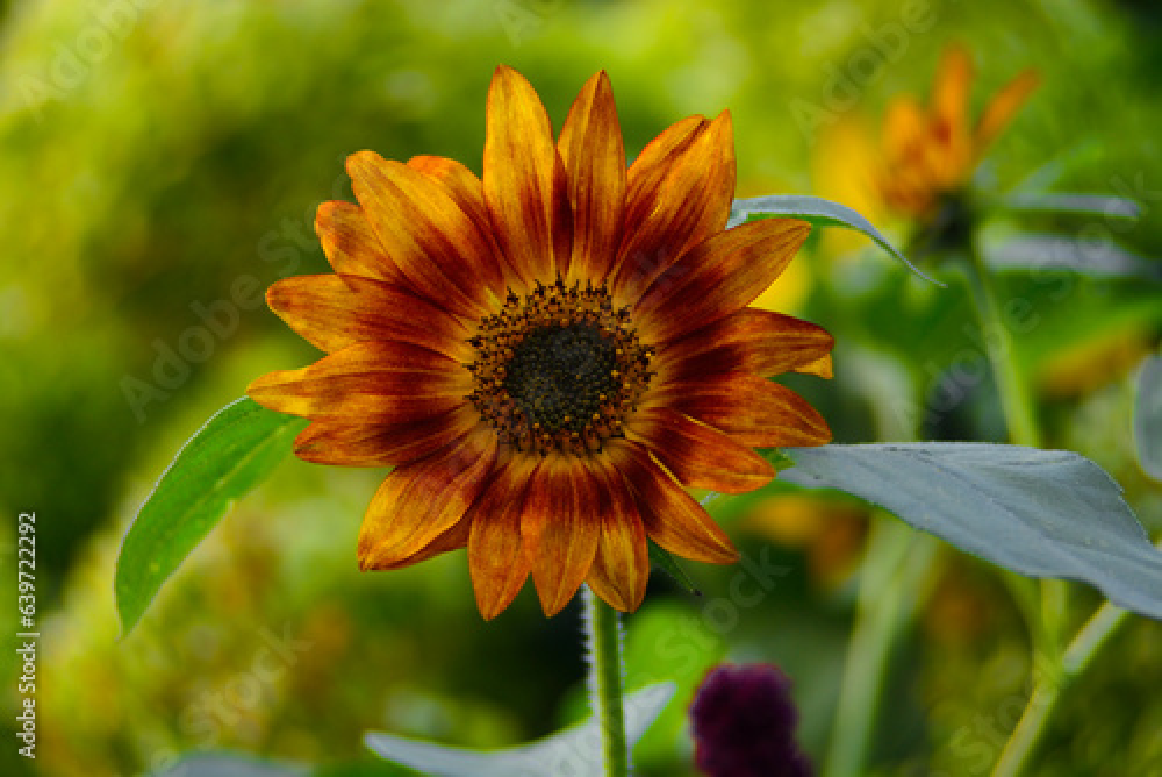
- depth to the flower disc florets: 38.2 cm.
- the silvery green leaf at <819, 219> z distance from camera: 37.6 cm.
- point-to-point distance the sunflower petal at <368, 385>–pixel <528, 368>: 4.3 cm.
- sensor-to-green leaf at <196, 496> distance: 37.8 cm.
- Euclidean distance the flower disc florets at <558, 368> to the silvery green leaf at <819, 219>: 6.6 cm.
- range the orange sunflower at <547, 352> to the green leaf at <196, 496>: 8.3 cm.
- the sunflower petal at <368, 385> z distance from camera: 35.2 cm.
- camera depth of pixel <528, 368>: 38.0 cm.
